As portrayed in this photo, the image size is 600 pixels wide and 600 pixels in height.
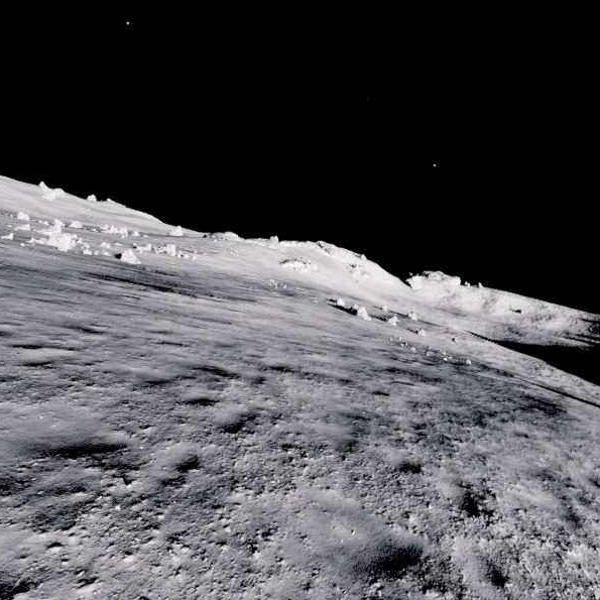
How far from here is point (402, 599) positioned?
335cm

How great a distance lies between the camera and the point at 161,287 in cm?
2032

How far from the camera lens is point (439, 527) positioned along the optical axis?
15.0 feet

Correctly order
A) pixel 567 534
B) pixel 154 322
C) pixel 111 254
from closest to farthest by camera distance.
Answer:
1. pixel 567 534
2. pixel 154 322
3. pixel 111 254

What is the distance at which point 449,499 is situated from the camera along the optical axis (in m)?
5.30

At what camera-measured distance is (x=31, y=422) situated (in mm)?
4517

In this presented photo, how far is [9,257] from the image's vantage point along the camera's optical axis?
17121mm

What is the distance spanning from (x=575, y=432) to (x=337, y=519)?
11.7 m

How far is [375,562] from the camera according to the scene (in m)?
3.71

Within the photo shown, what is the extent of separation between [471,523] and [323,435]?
2.66 metres

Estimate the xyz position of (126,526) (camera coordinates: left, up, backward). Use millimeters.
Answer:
(1790, -2342, -3318)

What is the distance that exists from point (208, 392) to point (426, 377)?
10.1 meters

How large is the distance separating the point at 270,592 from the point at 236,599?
334 millimetres

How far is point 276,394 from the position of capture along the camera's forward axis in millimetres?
7815

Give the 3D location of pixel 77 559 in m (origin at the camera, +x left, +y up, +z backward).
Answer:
(2.00, -2.33, -2.88)

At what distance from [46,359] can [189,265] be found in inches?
1384

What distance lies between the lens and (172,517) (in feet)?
11.7

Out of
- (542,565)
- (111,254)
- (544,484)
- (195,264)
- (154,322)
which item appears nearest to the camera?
(542,565)

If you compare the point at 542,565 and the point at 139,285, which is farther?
the point at 139,285

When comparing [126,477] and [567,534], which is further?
[567,534]

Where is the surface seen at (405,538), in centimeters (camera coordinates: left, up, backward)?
(-135, -306, -419)

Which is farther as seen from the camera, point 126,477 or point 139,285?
point 139,285

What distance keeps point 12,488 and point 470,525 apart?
19.4 ft
